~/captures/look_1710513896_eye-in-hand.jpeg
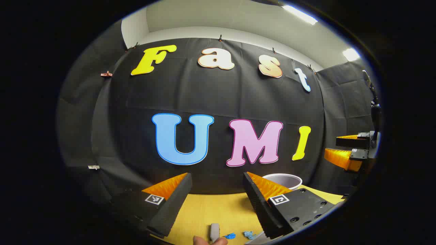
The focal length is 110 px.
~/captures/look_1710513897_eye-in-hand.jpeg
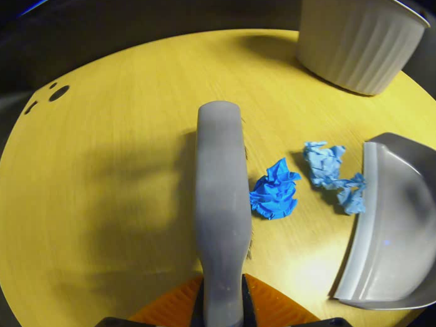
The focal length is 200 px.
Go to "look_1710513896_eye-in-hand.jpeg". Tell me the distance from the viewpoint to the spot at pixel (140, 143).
Approx. 49.7 cm

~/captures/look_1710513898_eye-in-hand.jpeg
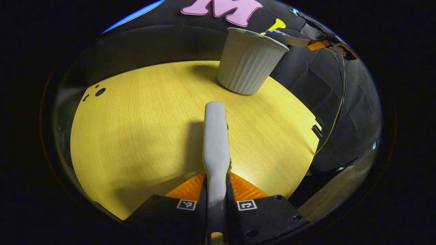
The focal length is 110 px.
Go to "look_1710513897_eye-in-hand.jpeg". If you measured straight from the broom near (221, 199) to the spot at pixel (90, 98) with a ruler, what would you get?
Approx. 30.3 cm

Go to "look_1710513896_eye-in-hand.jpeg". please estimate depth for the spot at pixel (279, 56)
Approx. 61.5 cm

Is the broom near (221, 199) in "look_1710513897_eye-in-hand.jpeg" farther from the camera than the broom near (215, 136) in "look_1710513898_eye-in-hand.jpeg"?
Nope

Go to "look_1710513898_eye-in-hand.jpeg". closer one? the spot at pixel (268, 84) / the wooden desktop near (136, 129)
The wooden desktop near (136, 129)

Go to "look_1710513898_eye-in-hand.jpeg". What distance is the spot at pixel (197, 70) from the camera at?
Approx. 40.6 cm

